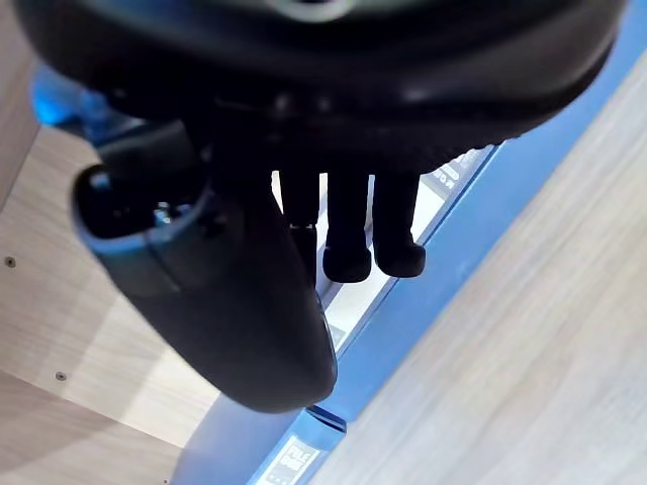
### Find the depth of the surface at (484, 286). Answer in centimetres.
16.7 cm

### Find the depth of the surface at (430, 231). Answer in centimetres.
16.3 cm

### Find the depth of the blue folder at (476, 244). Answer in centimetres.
16.8 cm

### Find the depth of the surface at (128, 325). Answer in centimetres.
40.4 cm

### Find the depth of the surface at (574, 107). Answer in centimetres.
14.6 cm

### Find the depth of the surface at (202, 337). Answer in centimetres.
6.5 cm

